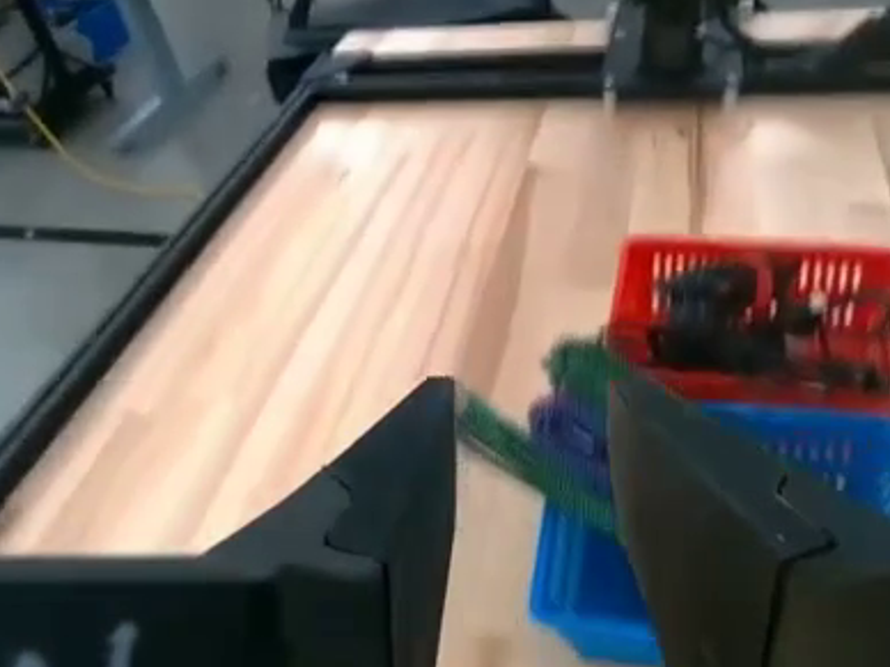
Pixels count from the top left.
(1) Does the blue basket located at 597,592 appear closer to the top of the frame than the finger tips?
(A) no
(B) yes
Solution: A
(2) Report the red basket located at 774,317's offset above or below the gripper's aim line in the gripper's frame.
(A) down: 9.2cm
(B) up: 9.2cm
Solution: A
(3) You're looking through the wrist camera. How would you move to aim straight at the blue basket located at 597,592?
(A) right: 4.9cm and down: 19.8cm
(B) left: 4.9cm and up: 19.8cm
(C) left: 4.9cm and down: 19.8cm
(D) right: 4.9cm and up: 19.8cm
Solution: A
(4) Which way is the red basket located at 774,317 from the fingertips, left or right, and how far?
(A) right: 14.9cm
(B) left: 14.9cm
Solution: A
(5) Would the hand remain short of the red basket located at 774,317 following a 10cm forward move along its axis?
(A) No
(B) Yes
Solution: B
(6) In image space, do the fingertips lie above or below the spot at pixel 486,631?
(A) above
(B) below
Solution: A
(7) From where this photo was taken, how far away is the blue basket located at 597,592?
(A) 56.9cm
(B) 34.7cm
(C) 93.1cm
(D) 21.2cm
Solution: B
